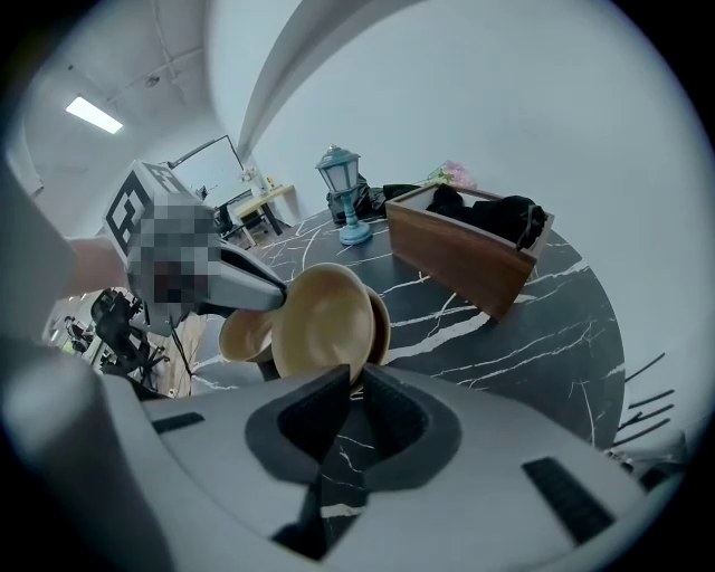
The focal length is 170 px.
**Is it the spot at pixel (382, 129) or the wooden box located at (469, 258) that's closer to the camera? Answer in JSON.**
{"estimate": "wooden box located at (469, 258)"}

